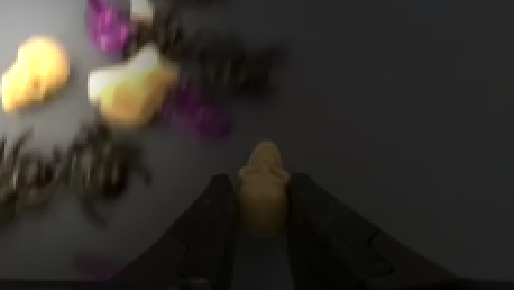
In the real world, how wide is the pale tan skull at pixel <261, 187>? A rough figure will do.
Best guess: 11mm.
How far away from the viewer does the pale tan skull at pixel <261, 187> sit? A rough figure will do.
Its depth is about 97mm.
